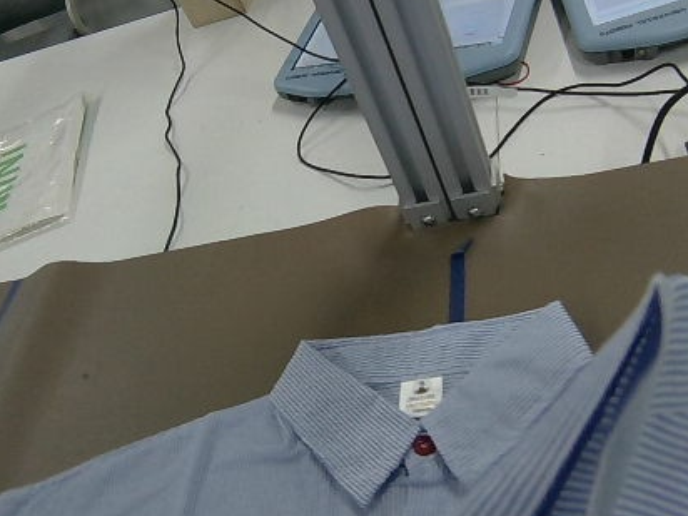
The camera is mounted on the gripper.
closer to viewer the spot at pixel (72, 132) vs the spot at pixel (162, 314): the spot at pixel (162, 314)
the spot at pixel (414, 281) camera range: 51 centimetres
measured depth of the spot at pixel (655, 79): 71 centimetres
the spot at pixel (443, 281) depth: 50 centimetres
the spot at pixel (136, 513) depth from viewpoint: 47 centimetres
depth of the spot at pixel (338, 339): 50 centimetres
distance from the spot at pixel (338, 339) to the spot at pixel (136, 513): 16 centimetres
